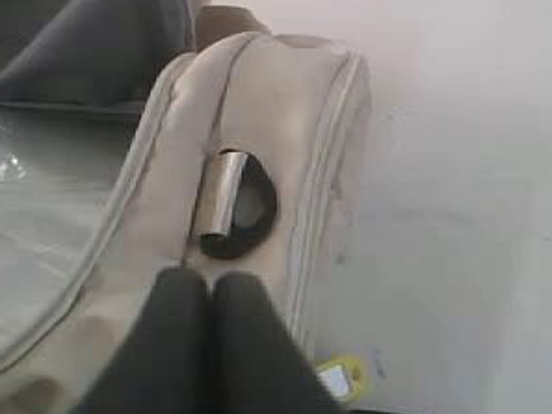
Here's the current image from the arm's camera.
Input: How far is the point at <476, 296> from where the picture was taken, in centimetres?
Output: 52.7cm
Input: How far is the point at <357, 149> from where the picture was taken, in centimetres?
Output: 40.6cm
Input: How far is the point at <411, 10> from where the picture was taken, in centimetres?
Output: 66.6cm
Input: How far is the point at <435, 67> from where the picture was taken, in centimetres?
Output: 63.2cm
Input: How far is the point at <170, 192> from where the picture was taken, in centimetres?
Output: 36.3cm
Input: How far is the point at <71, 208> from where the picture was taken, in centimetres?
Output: 46.7cm
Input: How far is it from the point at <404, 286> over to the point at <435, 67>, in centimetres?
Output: 17.7cm
